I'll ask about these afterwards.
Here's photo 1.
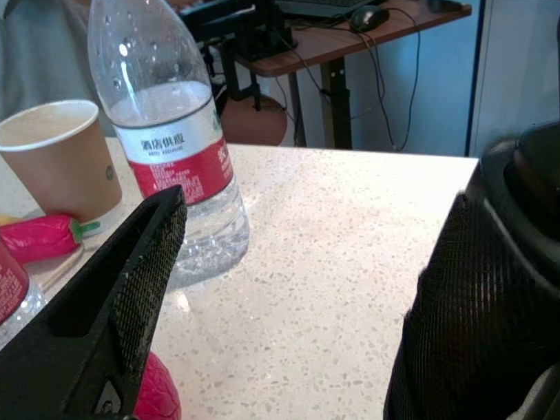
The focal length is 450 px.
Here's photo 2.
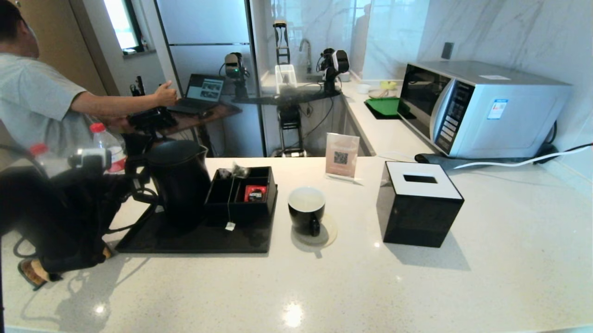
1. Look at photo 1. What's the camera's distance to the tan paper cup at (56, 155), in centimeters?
32 centimeters
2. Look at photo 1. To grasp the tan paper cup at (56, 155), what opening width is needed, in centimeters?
7 centimeters
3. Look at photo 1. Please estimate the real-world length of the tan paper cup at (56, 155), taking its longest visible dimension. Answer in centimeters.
11 centimeters
